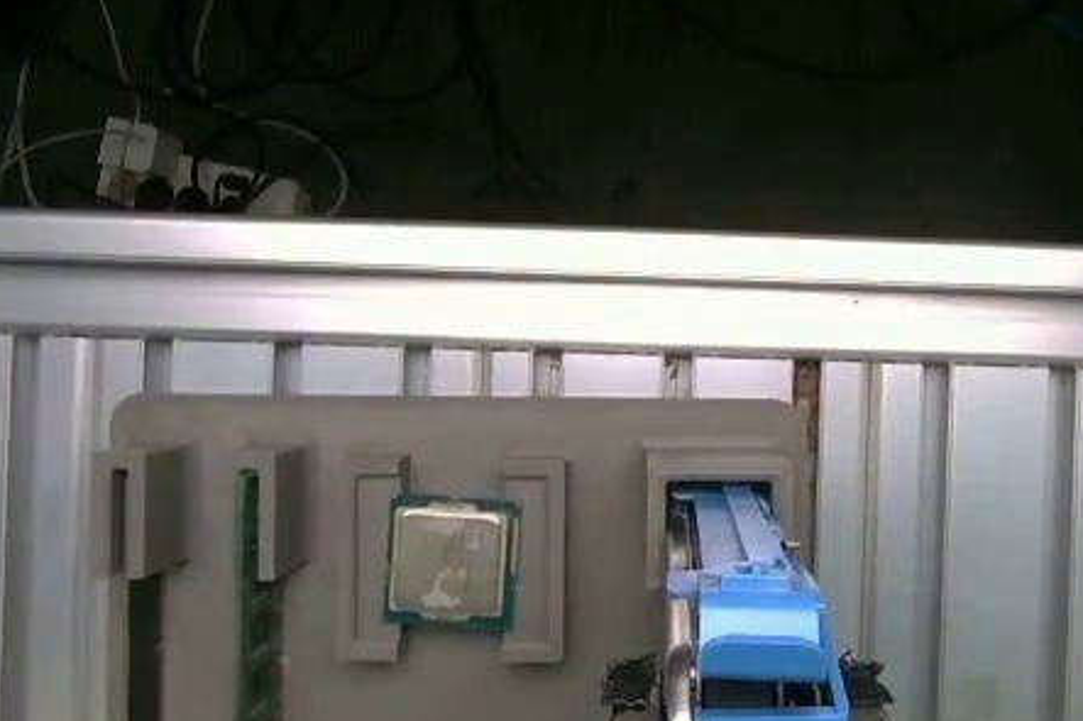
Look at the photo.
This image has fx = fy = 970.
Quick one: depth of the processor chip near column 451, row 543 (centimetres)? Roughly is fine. Somewhere near 27 cm.
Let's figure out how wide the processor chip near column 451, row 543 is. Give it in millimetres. It measures about 35 mm.
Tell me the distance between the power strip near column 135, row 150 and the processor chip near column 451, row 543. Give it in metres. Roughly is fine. Roughly 0.97 m in a straight line.
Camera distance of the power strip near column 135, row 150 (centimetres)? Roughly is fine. Somewhere near 105 cm.
